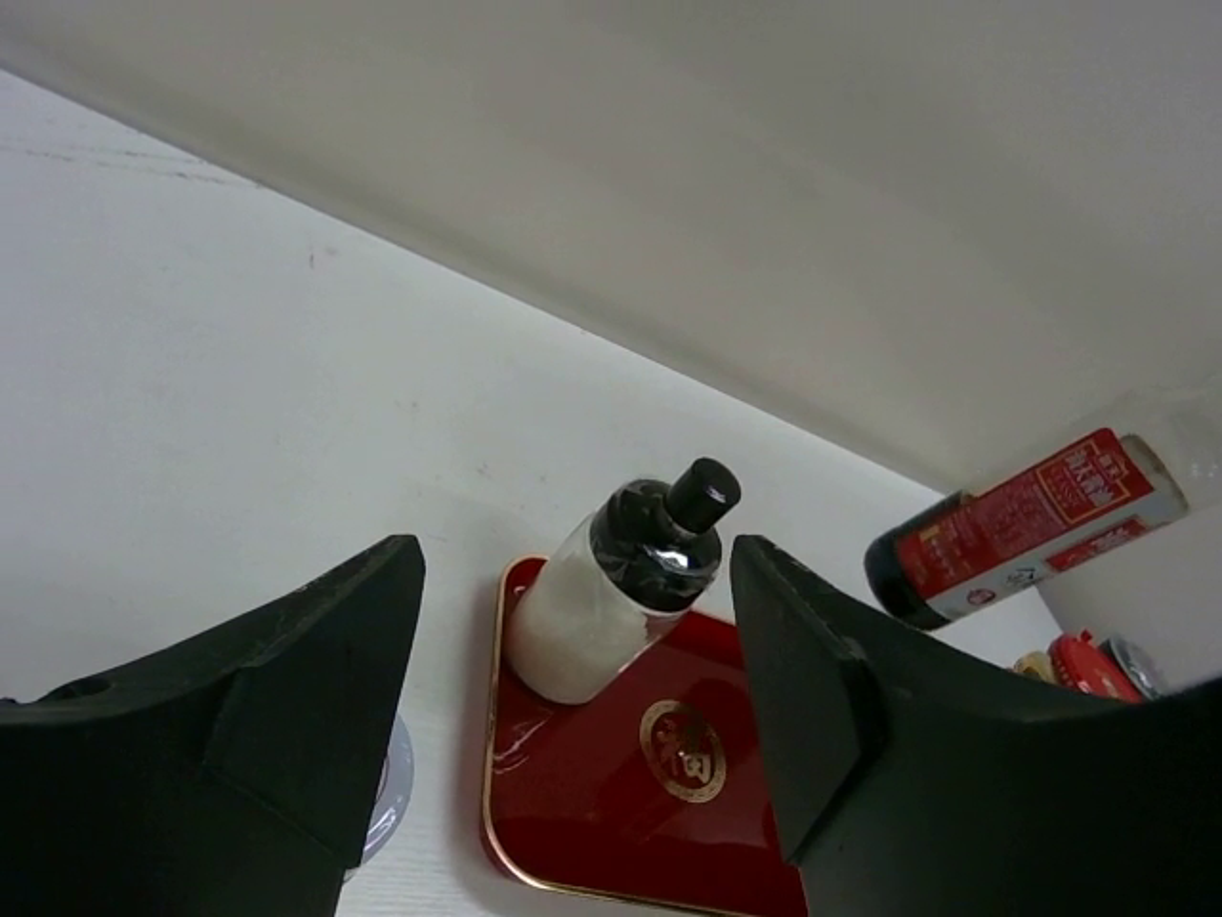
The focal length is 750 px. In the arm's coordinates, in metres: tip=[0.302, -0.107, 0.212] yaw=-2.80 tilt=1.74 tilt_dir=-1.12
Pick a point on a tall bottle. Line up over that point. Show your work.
Tall bottle: pixel (1083, 511)
Spot straight below the gripper: (278, 894)
Error right in the image: about 0.207 m
Error up in the image: about 0.106 m
Image right, in the arm's axes = (cos(yaw), sin(yaw)) = (cos(-2.80), sin(-2.80)) = (-0.942, -0.335)
Image up, in the arm's axes = (-sin(yaw), cos(yaw)) = (0.335, -0.942)
Move = error right * image right + error up * image up = 0.207 * (-0.942, -0.335) + 0.106 * (0.335, -0.942) = (-0.159, -0.169) m
Goal = tip + move = (0.302, -0.107) + (-0.159, -0.169) = (0.143, -0.276) m
Length of the move = sqrt((-0.159)^2 + (-0.169)^2) = 0.232 m
Lined up before the move (within 0.02 m)? 0.232 >= 0.02, so no
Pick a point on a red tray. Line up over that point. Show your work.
Red tray: pixel (631, 793)
Spot straight below the gripper: (278, 894)
Error right in the image: about 0.146 m
Error up in the image: about 0.076 m
Image right, in the arm's axes = (cos(yaw), sin(yaw)) = (cos(-2.80), sin(-2.80)) = (-0.942, -0.335)
Image up, in the arm's axes = (-sin(yaw), cos(yaw)) = (0.335, -0.942)
Move = error right * image right + error up * image up = 0.146 * (-0.942, -0.335) + 0.076 * (0.335, -0.942) = (-0.112, -0.121) m
Goal = tip + move = (0.302, -0.107) + (-0.112, -0.121) = (0.190, -0.228) m
Length of the move = sqrt((-0.112)^2 + (-0.121)^2) = 0.165 m
Lined up before the move (within 0.02 m)? 0.165 >= 0.02, so no
